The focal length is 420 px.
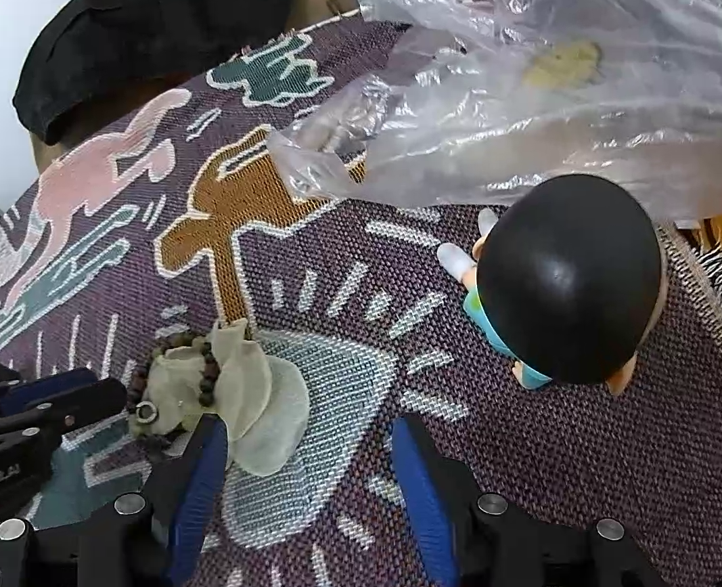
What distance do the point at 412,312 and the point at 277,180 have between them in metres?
0.133

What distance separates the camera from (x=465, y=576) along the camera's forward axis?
6.1 cm

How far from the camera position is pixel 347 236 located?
227mm

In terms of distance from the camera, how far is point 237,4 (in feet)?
1.336

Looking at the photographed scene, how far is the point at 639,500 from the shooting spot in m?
0.125

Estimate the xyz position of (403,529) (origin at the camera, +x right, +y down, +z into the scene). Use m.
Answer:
(0.019, 0.092, 0.145)

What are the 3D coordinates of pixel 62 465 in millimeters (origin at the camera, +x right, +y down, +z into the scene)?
(-188, 109, 200)

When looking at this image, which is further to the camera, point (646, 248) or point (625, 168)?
point (625, 168)

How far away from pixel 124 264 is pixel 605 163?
296 mm

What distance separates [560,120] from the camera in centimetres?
12.4

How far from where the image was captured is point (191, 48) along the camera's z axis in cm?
43.3

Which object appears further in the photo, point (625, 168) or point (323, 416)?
point (323, 416)

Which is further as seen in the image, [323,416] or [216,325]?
[216,325]

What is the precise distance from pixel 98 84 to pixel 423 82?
0.503 m

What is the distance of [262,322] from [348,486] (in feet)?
0.313

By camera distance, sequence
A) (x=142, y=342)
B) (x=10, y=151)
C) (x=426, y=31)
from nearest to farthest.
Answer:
1. (x=426, y=31)
2. (x=142, y=342)
3. (x=10, y=151)

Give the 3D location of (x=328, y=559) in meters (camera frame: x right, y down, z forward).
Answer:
(-0.010, 0.109, 0.146)

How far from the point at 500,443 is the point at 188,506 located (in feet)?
0.406

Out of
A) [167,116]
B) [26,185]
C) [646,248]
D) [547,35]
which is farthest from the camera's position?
[26,185]

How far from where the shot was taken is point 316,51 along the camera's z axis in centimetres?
33.1

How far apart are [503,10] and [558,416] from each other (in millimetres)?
217

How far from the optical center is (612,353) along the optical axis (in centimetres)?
10.2

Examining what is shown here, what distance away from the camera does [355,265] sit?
216 millimetres
